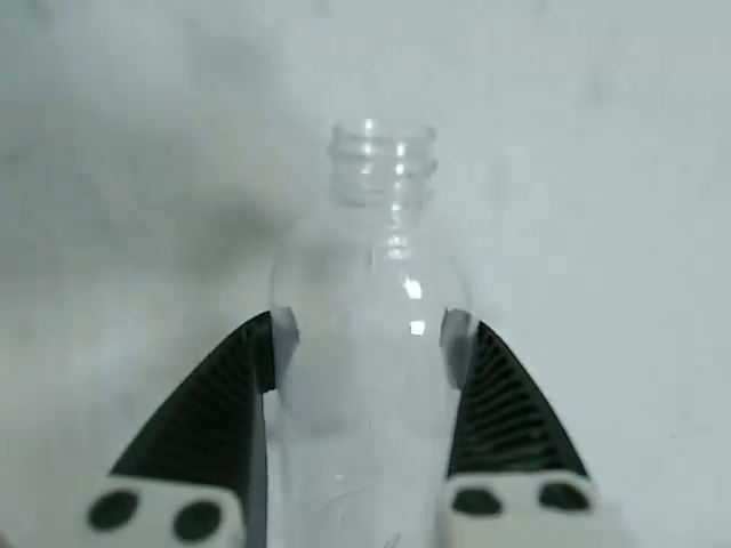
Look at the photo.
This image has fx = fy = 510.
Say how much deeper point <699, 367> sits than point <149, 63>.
~0.069m
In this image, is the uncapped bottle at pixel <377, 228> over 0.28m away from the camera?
nope
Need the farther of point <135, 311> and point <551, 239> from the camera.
point <551, 239>
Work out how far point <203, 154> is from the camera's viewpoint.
~0.132m
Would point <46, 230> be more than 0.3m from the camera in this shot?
nope
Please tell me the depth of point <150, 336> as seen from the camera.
~0.142m
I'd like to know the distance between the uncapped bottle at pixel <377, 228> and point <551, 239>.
~0.059m
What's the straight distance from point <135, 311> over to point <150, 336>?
~0.008m
